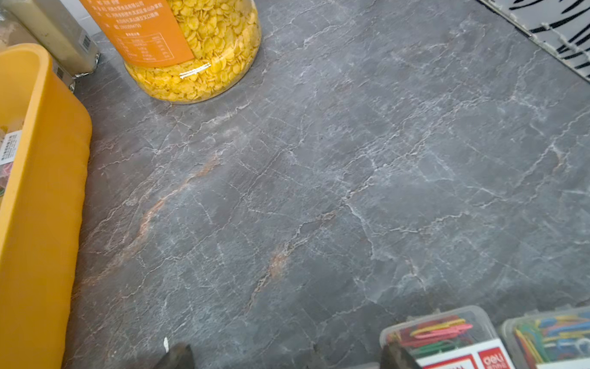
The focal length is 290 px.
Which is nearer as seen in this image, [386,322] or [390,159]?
[386,322]

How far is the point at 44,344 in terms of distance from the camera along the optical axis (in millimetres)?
167

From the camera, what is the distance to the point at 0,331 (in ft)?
0.47

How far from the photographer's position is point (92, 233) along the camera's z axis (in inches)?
8.98

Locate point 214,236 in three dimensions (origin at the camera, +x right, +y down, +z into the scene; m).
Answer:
(-0.059, 0.036, 0.209)

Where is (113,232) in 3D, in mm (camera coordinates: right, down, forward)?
(-145, 36, 225)

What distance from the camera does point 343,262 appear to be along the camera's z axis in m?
0.19

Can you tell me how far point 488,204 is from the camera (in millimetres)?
188

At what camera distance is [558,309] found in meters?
0.15

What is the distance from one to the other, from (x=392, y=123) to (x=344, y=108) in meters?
0.04

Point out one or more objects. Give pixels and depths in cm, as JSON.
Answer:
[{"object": "box", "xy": [15, 247], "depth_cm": 16.1}]

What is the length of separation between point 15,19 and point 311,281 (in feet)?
1.13

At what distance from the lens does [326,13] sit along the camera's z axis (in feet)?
1.01

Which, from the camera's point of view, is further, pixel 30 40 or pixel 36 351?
pixel 30 40

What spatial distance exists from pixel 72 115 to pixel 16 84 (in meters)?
0.07

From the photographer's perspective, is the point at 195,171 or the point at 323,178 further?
the point at 195,171

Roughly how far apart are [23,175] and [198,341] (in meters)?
0.14

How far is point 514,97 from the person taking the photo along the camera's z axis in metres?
0.22
